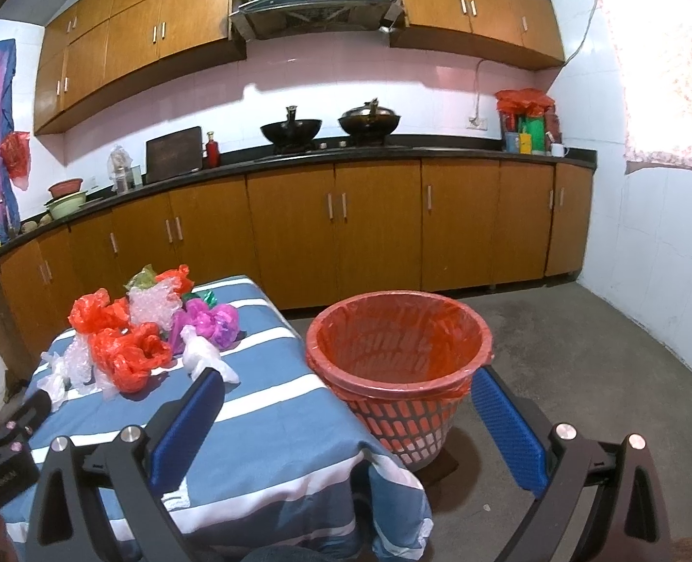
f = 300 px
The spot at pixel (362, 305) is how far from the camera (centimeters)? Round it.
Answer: 56
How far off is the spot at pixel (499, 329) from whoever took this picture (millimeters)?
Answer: 1217
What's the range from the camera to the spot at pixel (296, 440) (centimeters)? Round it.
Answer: 27
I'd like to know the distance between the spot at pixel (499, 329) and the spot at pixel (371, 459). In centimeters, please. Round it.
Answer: 115
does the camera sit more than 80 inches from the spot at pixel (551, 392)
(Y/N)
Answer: N
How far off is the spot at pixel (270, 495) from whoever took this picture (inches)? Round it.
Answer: 9
